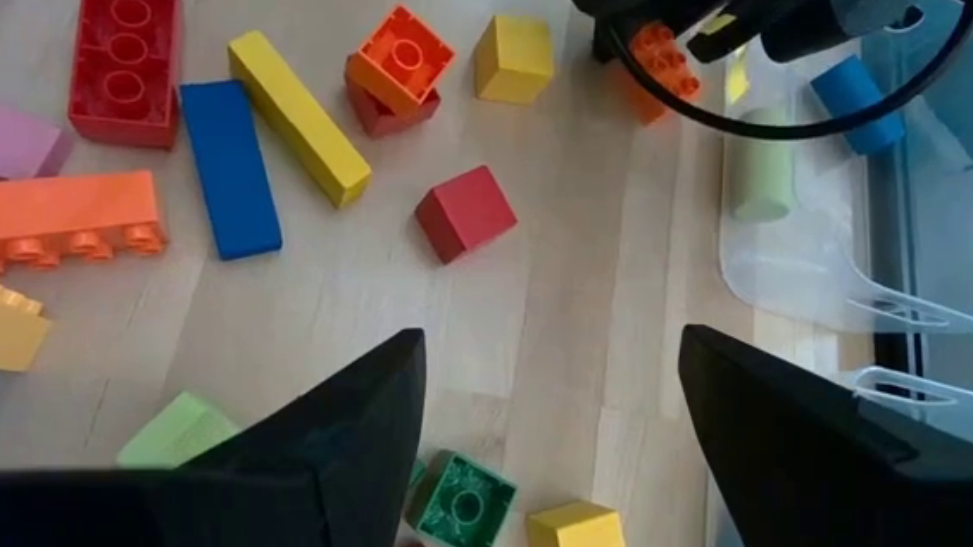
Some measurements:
**Question:** Give an estimate of the overall length of the blue block at (x=214, y=102).
a) 2.9 inches
b) 1.4 inches
**Answer:** a)

**Question:** Can I get the width of the blue block at (x=214, y=102)?
a) 1.9 inches
b) 0.9 inches
c) 8.0 inches
d) 3.9 inches
**Answer:** b)

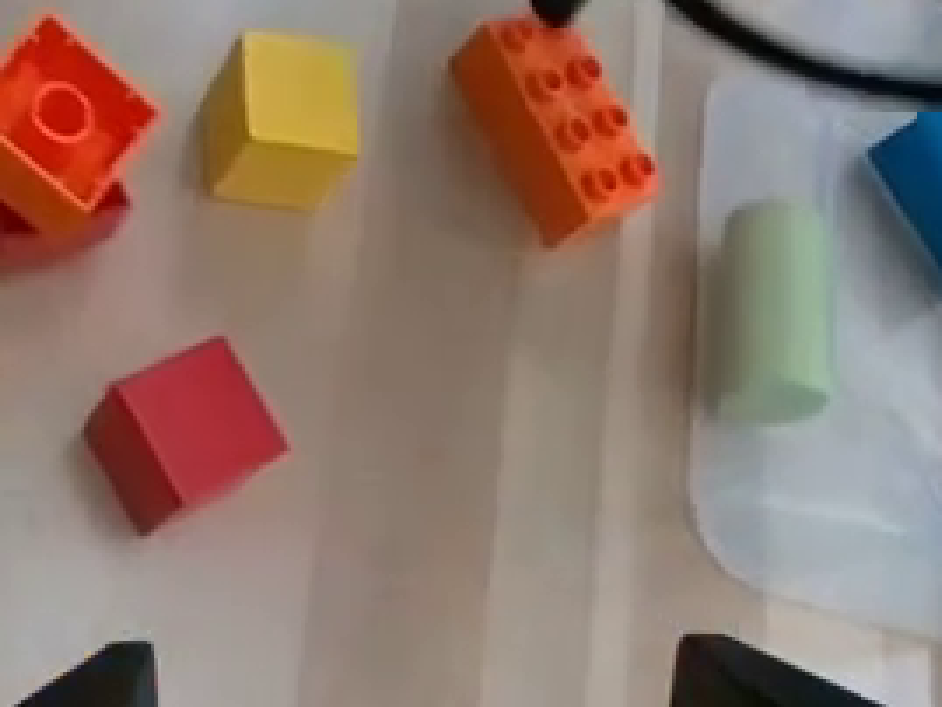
**Question:** Give an estimate of the overall length of the orange studded brick at (x=576, y=166).
a) 1.4 inches
b) 8.7 inches
c) 4.7 inches
d) 2.5 inches
**Answer:** d)

**Question:** Can I get the width of the red cube at (x=180, y=432)?
a) 2.6 inches
b) 1.5 inches
**Answer:** b)

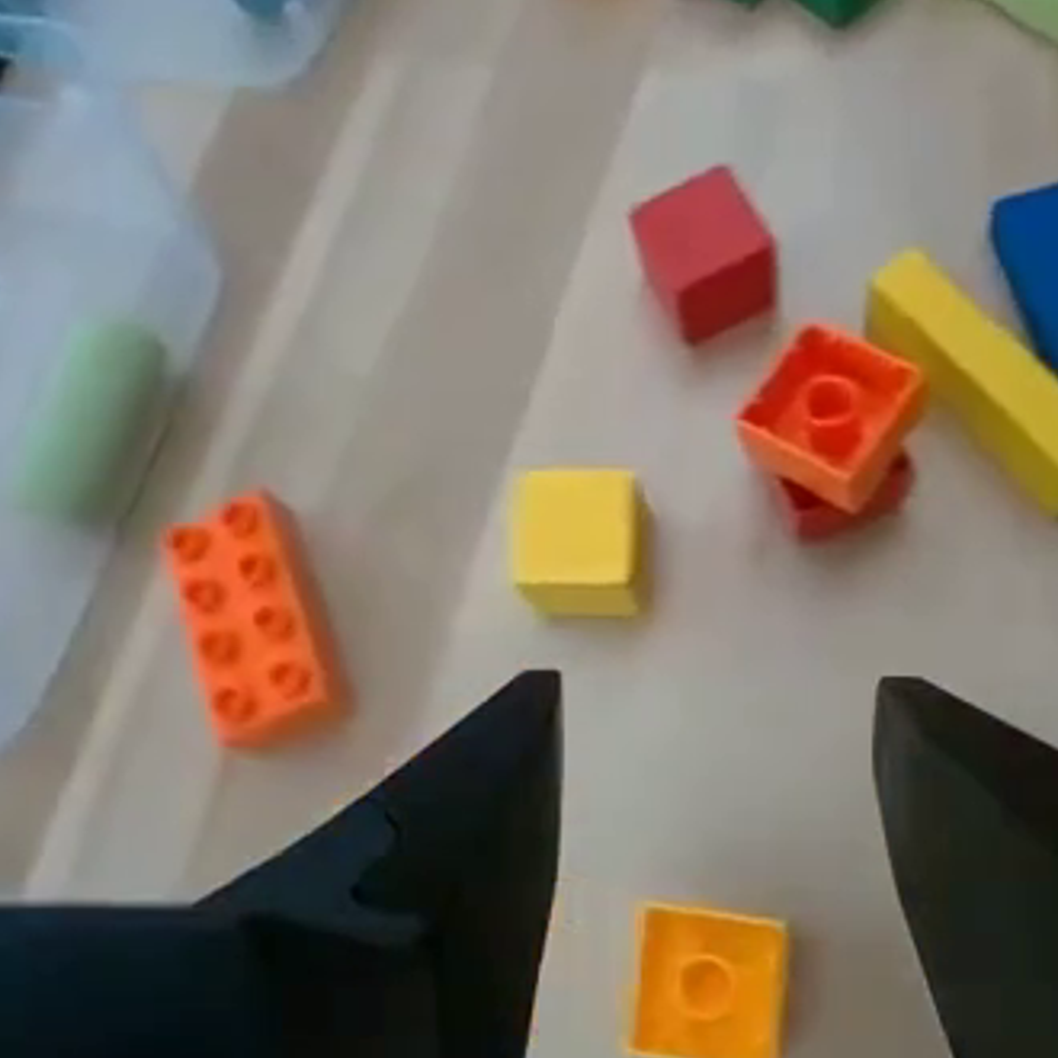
**Question:** Give an estimate of the overall length of the small orange block at (x=264, y=658).
a) 1.3 inches
b) 2.5 inches
**Answer:** b)

**Question:** Can I get the width of the small yellow block at (x=578, y=514)?
a) 0.6 inches
b) 1.3 inches
c) 0.3 inches
d) 0.1 inches
**Answer:** b)

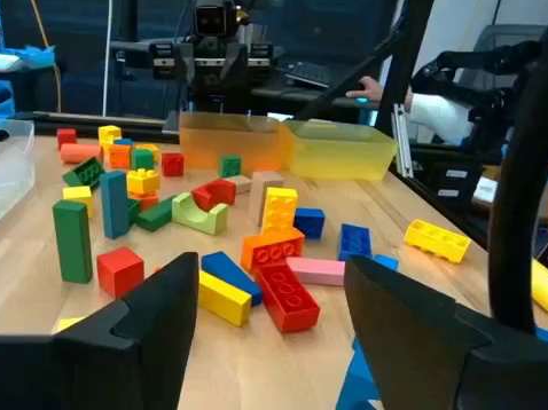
**Question:** Can I get the width of the green block at (x=69, y=210), in inches?
**Answer:** 1.1 inches.

